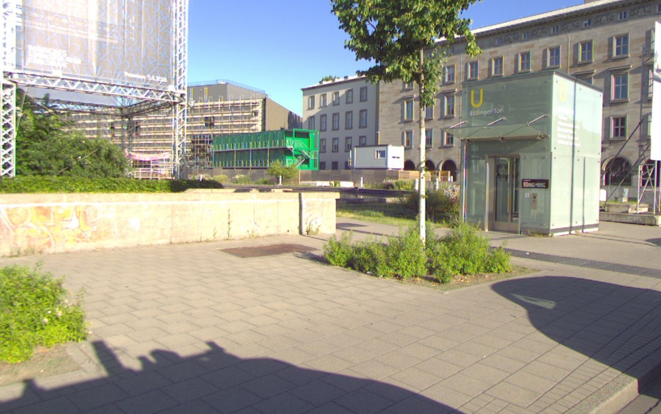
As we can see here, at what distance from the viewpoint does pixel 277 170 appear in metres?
55.5

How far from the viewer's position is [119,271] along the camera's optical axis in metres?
6.76

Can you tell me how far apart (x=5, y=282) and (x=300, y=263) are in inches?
151

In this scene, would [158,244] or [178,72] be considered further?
[178,72]

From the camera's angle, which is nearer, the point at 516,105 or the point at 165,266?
the point at 165,266

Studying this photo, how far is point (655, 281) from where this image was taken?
7.35 m

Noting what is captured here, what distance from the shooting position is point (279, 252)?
28.8ft

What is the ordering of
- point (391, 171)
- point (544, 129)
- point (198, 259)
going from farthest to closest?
point (391, 171)
point (544, 129)
point (198, 259)

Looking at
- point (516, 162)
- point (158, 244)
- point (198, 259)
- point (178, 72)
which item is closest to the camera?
point (198, 259)

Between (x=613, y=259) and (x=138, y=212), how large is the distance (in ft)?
28.4

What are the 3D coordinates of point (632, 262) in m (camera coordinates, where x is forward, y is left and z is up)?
(8.89, -5.28, -0.93)

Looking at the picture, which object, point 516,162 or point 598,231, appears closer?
point 598,231

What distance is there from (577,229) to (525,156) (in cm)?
257

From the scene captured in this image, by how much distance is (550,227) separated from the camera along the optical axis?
525 inches

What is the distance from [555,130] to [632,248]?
363 centimetres

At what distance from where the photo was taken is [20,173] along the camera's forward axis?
14.9 metres

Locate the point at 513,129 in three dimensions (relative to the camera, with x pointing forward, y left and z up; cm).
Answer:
(1368, -497, 202)

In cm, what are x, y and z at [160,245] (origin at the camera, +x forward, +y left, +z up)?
(905, 303, -66)

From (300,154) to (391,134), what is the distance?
1422 cm

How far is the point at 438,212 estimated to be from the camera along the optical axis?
62.6 feet

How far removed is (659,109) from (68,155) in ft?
63.4

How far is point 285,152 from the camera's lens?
76154 mm

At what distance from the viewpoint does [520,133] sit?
45.0 feet
